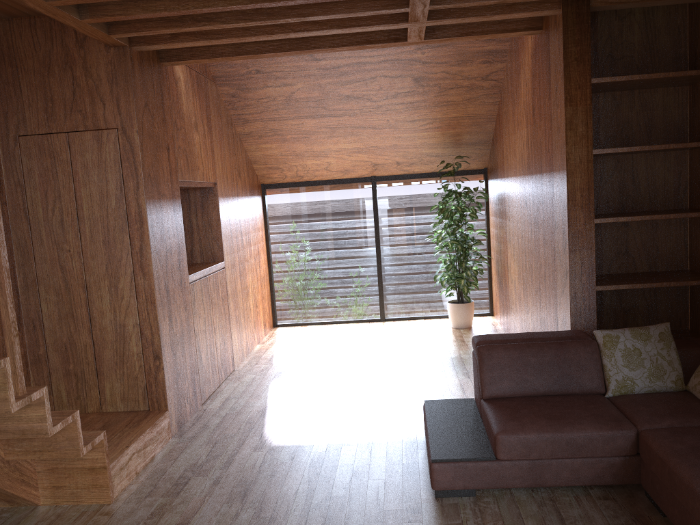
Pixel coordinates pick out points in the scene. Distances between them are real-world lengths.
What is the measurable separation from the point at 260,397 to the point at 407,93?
280 cm

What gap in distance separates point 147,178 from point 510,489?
2.58 metres

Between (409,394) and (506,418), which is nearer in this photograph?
(506,418)

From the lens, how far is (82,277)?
357cm

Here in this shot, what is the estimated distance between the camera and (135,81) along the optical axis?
344 cm

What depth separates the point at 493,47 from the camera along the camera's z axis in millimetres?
4725

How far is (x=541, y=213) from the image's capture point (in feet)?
13.0

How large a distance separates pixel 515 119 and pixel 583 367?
2.27 metres

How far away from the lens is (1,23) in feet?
11.2

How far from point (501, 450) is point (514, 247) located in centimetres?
262

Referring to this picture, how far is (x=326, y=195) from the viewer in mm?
6450

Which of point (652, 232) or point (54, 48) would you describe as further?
point (652, 232)

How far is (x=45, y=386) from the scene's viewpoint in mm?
2429

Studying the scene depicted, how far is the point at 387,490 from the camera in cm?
284

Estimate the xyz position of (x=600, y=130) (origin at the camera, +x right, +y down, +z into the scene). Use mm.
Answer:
(1466, -827, 3693)

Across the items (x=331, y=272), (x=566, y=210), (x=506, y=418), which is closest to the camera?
(x=506, y=418)

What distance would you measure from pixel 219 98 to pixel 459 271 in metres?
2.74

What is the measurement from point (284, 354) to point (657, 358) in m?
3.27

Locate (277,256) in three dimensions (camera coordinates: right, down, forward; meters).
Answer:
(-0.89, -0.10, 6.56)

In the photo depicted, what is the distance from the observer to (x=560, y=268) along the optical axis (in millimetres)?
3588

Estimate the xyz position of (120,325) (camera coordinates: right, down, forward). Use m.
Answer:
(-1.42, 0.35, 3.59)

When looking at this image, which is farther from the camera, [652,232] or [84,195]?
[652,232]

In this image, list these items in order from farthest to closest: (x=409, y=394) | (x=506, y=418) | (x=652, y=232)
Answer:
(x=409, y=394), (x=652, y=232), (x=506, y=418)
